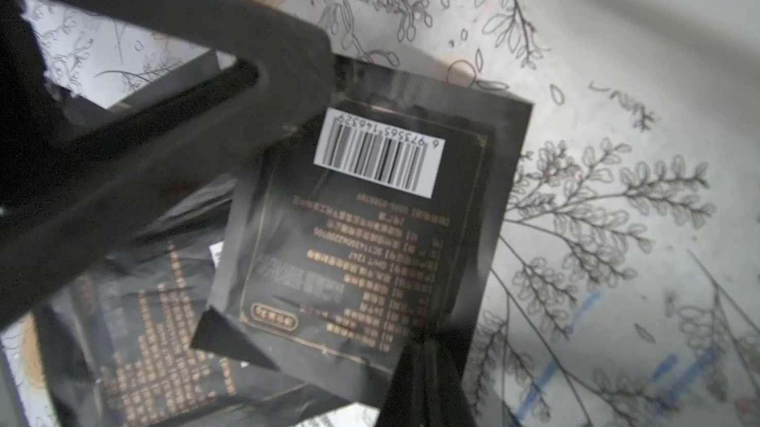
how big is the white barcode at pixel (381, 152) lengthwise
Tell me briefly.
Maybe 1.4 inches.
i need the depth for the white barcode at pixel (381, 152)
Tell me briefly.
Approximately 3.8 inches.
